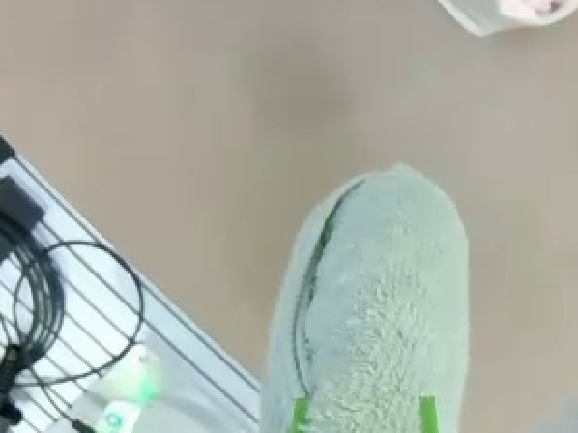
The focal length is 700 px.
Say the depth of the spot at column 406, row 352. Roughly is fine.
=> Roughly 0.14 meters from the viewpoint.
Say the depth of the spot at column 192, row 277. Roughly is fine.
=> Roughly 0.58 meters from the viewpoint.
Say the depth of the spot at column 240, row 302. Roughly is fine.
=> Roughly 0.59 meters from the viewpoint.
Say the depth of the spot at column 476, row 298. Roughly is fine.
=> Roughly 0.59 meters from the viewpoint.
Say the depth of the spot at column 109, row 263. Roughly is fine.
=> Roughly 0.73 meters from the viewpoint.
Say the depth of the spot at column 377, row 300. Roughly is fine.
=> Roughly 0.15 meters from the viewpoint.
